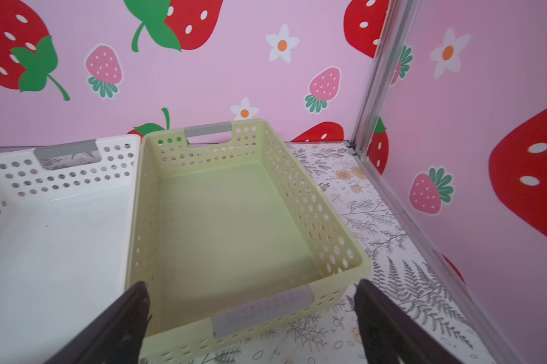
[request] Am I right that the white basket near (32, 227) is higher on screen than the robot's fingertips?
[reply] Yes.
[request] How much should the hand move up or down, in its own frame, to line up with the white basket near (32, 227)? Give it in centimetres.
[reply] The gripper's vertical error to the white basket near (32, 227), expressed in its own frame, is 13.2 cm down.
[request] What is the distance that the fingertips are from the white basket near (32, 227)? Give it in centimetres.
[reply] From the end effector fingertips to the white basket it is 38.8 cm.
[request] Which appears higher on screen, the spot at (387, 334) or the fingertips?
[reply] In the picture, the fingertips appear higher than the spot at (387, 334).
